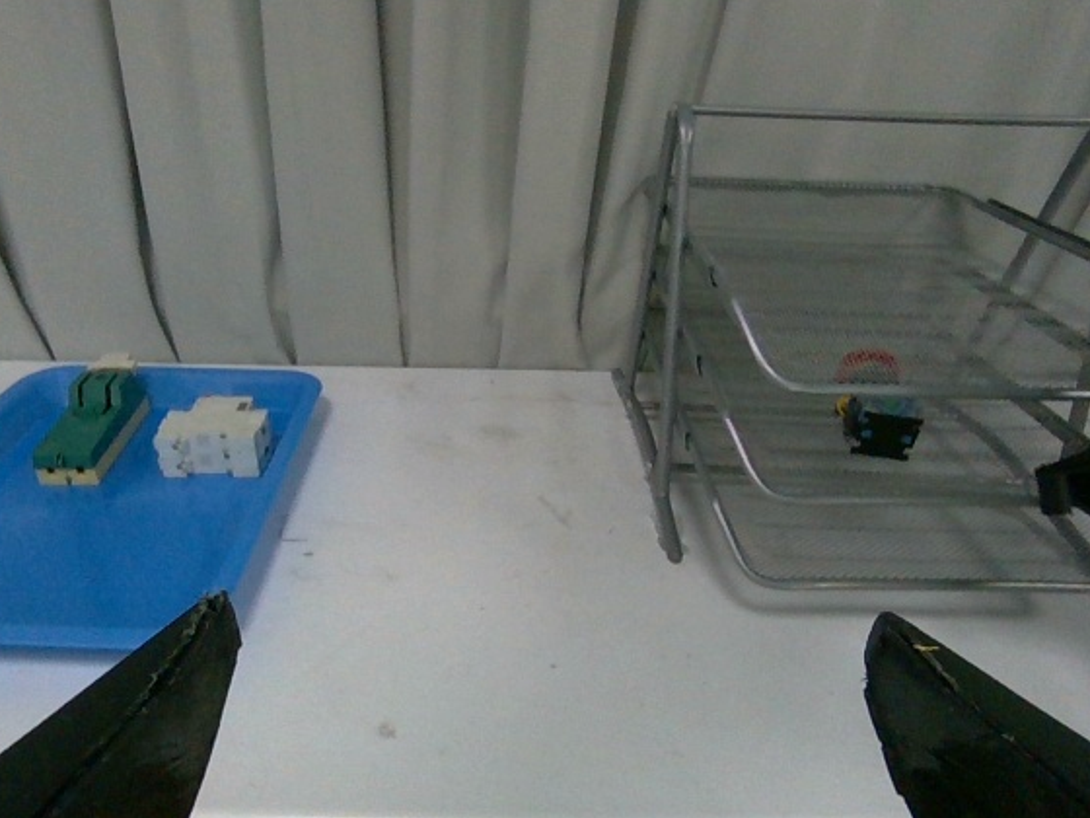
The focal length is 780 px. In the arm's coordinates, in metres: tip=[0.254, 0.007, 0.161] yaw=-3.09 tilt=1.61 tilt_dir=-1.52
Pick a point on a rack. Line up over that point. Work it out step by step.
Rack: at (672, 332)
Going straight down, the gripper lands: below the image
Offset right in the image ≈ 0.122 m
Offset up in the image ≈ 0.379 m
Image right, in the arm's axes = (cos(yaw), sin(yaw)) = (cos(-3.09), sin(-3.09)) = (-0.999, -0.052)
Image up, in the arm's axes = (-sin(yaw), cos(yaw)) = (0.052, -0.999)
Move = offset right × image right + offset up × image up = 0.122 × (-0.999, -0.052) + 0.379 × (0.052, -0.999) = (-0.102, -0.385) m
Target = tip + move = (0.254, 0.007) + (-0.102, -0.385) = (0.152, -0.378) m
Length of the move = √((-0.102)² + (-0.385)²) = 0.398 m
Lined up already (within 0.02 m)? 0.398 ≥ 0.02, so no
